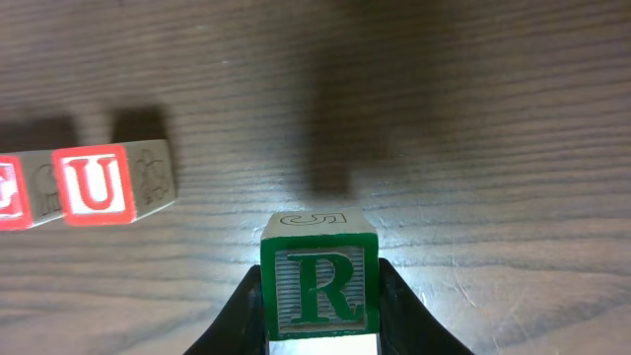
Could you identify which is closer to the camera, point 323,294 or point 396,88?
point 323,294

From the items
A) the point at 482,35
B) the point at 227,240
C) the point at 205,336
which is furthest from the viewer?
the point at 227,240

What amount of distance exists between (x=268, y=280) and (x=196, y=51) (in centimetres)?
10.6

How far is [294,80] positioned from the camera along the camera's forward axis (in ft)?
0.444

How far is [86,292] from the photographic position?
0.166 m

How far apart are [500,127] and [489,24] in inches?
1.59

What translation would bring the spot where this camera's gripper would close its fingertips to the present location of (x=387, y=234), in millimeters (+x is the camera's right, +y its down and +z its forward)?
(34, -9, 47)

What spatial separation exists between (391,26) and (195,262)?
0.138m

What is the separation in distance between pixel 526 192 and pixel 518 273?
36 mm

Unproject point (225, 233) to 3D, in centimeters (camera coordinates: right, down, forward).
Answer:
(-4.1, 2.7, 15.1)

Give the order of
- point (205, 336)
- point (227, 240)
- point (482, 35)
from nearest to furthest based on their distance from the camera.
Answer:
point (205, 336)
point (482, 35)
point (227, 240)

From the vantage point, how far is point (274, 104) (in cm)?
13.8

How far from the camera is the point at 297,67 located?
5.29 inches

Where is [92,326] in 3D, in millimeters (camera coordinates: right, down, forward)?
(-118, 80, 169)

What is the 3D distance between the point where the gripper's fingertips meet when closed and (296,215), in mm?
24

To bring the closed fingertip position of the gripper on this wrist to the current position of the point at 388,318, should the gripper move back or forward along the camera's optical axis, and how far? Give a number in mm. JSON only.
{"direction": "back", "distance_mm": 21}

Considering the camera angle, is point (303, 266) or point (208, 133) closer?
point (303, 266)

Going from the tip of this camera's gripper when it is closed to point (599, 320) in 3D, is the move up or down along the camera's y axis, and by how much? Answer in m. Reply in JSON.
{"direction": "down", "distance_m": 0.027}

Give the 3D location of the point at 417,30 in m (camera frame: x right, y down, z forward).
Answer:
(0.042, -0.058, 0.126)

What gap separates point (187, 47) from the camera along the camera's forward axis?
0.138 metres

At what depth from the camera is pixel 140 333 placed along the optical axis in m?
0.166

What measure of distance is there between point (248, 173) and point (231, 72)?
0.044m

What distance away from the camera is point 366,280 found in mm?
80

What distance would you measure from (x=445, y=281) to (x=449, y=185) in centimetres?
4.4

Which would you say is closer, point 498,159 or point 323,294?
point 323,294

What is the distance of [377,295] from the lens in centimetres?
8.2

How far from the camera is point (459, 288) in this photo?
0.142 meters
